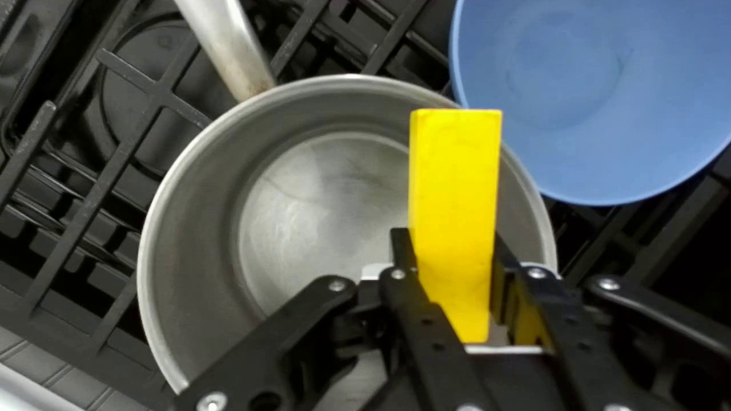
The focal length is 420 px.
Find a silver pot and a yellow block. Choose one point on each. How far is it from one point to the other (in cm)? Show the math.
Silver pot: pixel (277, 207), depth ≈ 27.5 cm
Yellow block: pixel (455, 135), depth ≈ 14.4 cm
Difference in the image plane ≈ 9.3 cm
Depth difference = 27.5 - 14.4 = 13.1 cm
Straight-line distance = √(difference in the image plane² + depth difference²) = √(9.3² + 13.1²) = 16.1 cm
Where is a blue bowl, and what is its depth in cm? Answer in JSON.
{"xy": [602, 72], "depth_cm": 27.7}
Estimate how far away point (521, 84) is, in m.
0.278
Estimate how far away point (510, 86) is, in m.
0.277
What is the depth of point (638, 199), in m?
0.225
